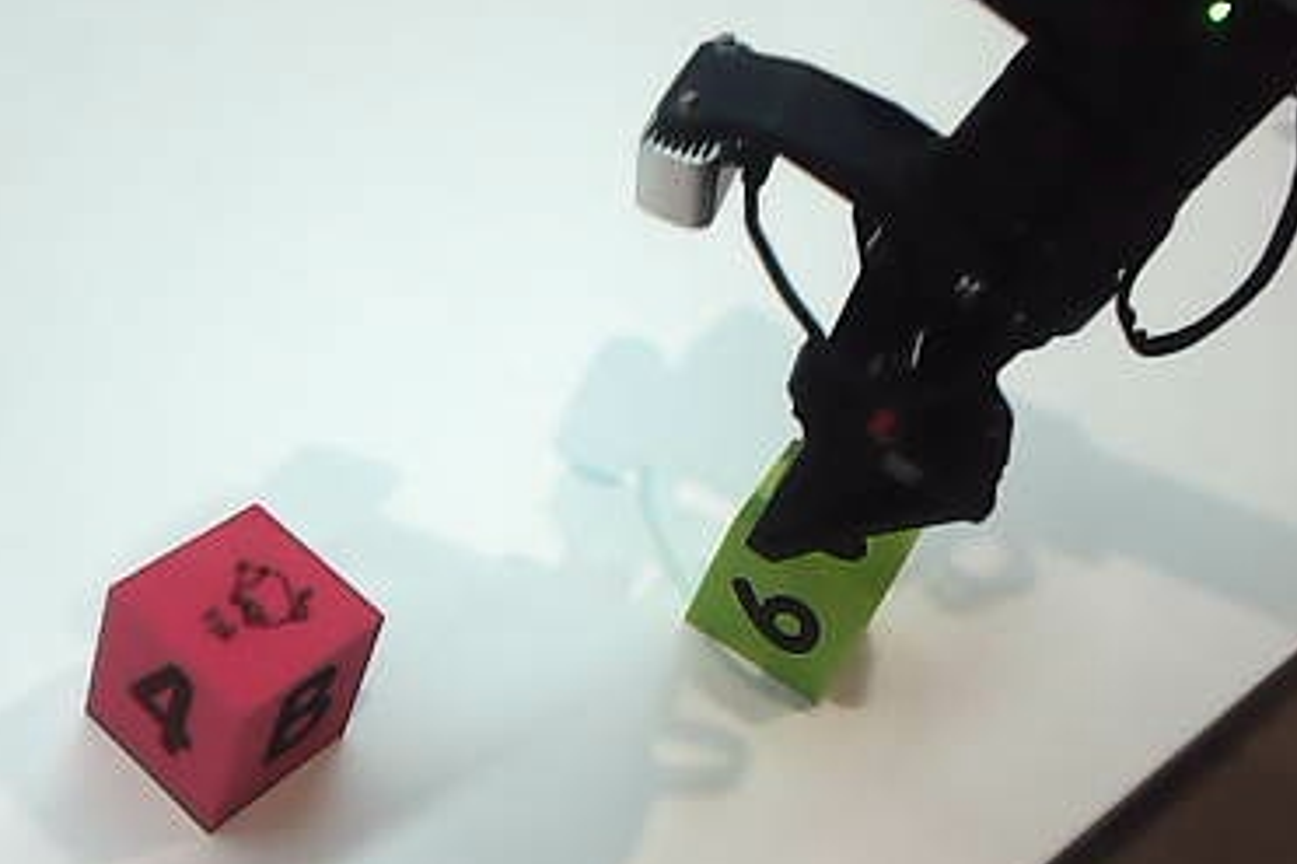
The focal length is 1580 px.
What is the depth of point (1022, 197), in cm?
40.2
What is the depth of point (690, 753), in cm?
47.5
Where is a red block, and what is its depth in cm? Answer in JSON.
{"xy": [239, 641], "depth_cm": 39.6}
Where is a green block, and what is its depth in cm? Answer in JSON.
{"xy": [798, 613], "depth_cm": 48.9}
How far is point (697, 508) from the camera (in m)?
0.56
